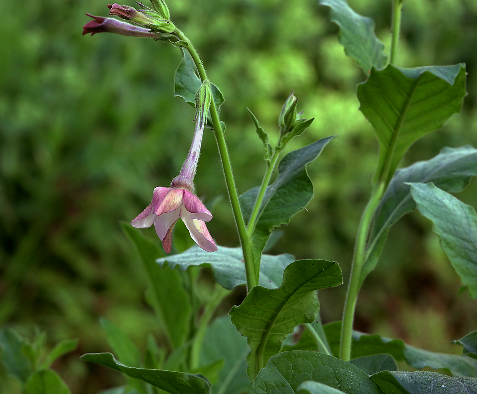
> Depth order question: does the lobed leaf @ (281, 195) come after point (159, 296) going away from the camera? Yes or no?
no
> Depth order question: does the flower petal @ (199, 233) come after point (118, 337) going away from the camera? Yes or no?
no
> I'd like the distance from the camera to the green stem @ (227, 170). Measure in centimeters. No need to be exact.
39 cm
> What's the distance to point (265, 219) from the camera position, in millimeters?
420 mm
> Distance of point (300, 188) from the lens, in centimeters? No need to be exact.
42 cm
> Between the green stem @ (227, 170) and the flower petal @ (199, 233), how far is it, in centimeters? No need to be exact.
3 cm
